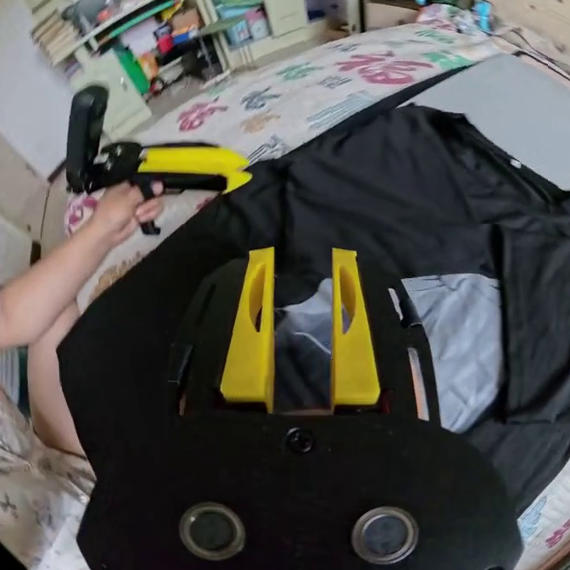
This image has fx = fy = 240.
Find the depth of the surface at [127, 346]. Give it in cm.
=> 27.9 cm
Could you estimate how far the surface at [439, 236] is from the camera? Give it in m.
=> 0.229 m
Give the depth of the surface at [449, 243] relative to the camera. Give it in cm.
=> 22.4 cm
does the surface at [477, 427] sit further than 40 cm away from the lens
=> no
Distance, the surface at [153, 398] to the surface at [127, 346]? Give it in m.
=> 0.081 m
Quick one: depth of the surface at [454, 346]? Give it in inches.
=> 7.9 in
